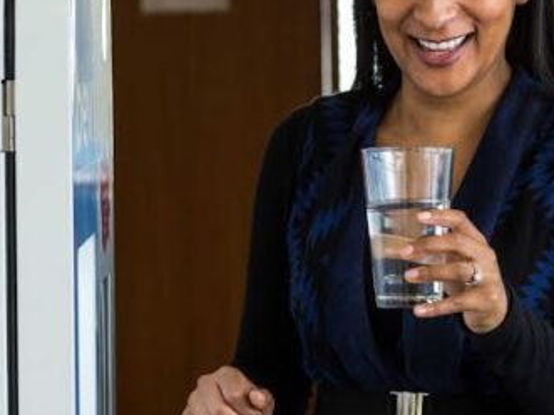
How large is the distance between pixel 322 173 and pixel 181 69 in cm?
543

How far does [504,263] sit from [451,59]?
18 cm

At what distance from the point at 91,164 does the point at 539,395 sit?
1.35 feet

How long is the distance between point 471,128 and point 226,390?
324 mm

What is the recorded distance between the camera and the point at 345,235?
6.18ft

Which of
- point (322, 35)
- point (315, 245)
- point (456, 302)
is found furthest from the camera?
point (322, 35)

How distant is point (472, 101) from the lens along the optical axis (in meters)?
1.92

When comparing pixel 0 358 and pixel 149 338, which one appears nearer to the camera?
pixel 0 358

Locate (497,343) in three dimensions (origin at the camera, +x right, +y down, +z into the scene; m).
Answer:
(0.17, 0.11, 1.67)

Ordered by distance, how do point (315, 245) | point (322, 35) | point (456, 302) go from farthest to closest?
point (322, 35) > point (315, 245) > point (456, 302)

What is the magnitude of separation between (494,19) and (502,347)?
319mm

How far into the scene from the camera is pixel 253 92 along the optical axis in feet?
24.1

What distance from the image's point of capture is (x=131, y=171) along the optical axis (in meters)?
7.37

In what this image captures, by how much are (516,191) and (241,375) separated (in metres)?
0.30

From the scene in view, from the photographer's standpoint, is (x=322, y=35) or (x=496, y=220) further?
(x=322, y=35)

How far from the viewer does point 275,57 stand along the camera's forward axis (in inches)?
288

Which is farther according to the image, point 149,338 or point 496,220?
point 149,338

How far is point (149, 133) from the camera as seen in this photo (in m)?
7.38

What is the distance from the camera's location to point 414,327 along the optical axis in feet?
5.88

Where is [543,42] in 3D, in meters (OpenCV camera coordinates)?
(0.24, -0.15, 1.94)

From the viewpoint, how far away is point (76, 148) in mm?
1671

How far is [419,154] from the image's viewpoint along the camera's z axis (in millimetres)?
1616

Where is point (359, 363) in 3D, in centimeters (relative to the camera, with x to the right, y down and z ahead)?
(7, 13, 183)
